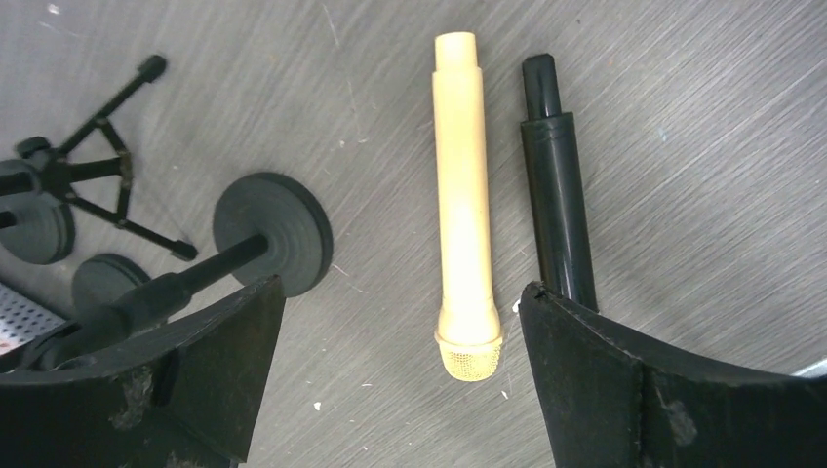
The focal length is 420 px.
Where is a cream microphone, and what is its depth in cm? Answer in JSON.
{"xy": [469, 335], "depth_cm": 28.9}
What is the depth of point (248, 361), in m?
0.119
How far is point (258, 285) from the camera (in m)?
0.134
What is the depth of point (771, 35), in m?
0.226
